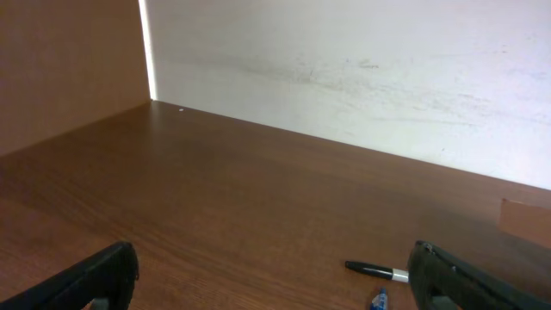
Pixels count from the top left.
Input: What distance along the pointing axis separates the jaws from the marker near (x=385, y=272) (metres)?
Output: The marker near (x=385, y=272): 0.15 m.
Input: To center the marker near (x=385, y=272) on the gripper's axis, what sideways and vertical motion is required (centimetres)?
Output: The gripper should go 12 cm right and 18 cm down.
